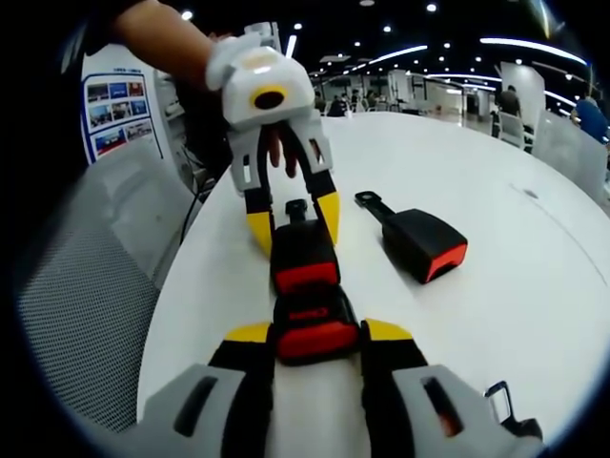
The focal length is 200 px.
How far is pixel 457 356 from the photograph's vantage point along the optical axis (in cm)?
8.5

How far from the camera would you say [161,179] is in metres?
0.26

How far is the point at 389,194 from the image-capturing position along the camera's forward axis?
256 mm

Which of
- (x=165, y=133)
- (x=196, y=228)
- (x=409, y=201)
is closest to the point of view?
(x=409, y=201)

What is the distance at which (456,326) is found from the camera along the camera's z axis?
0.10 m

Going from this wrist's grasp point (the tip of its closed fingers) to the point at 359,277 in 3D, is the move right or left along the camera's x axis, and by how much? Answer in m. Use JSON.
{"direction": "right", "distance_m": 0.035}

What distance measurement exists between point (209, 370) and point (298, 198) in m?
0.25

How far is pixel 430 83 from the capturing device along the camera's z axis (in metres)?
3.60

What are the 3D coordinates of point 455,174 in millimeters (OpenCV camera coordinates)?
(260, -108, 285)

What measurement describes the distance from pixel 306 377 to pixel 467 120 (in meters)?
6.06

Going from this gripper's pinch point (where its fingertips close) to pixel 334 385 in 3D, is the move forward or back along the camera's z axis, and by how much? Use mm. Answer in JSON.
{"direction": "back", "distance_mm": 32}

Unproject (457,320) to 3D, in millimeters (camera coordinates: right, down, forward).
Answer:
(104, 62, 106)

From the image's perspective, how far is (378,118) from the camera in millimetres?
958

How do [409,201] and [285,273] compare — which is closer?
[285,273]

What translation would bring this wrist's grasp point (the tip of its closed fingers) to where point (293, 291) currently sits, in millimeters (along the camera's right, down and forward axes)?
(-17, -23, 5)

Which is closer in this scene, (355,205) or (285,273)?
(285,273)

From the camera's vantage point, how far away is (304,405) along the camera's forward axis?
3.34 inches

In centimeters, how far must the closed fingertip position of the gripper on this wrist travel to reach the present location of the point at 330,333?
2.6

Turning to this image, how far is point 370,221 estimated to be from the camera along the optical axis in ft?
0.70

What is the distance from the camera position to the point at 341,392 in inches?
3.49

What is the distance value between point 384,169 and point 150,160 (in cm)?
40.9

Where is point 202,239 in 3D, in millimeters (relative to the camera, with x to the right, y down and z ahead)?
(-146, 7, 241)

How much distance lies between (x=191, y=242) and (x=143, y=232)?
0.237 ft

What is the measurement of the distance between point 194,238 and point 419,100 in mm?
6048

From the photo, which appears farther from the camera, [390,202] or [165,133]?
[165,133]

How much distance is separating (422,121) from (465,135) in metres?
0.32

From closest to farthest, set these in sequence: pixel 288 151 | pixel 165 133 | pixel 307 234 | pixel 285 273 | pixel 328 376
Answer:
pixel 328 376, pixel 285 273, pixel 307 234, pixel 288 151, pixel 165 133
